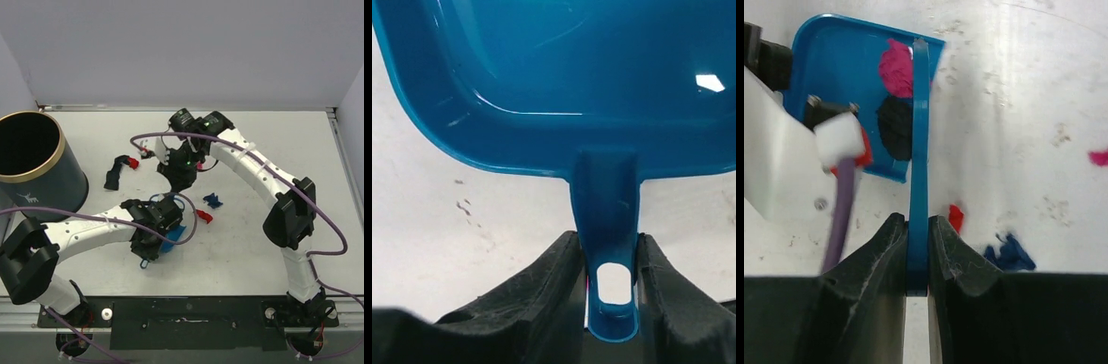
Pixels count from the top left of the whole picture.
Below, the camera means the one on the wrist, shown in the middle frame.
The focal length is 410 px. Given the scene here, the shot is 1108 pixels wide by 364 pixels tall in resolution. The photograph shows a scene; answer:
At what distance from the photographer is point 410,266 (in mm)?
236

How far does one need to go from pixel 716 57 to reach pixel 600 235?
0.228ft

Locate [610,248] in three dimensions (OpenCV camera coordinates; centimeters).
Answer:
(1.9, 2.2, 13.4)

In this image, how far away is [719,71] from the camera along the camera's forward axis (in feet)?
0.421

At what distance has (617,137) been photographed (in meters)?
0.137

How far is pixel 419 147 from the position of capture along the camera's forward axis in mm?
181

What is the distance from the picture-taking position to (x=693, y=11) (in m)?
0.122

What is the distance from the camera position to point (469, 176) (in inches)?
7.33

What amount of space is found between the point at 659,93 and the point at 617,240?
5.2 cm

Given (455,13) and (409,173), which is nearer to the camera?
(455,13)

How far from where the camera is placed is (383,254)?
23.3 centimetres

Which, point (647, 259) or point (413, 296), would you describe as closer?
point (647, 259)

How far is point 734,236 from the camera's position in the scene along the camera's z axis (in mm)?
179

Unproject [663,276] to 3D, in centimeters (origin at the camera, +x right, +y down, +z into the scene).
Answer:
(2.7, 2.3, 9.6)

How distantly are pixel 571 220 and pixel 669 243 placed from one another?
4.8 centimetres

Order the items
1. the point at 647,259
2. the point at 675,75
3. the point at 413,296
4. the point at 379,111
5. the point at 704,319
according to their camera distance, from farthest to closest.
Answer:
the point at 413,296 → the point at 379,111 → the point at 675,75 → the point at 647,259 → the point at 704,319

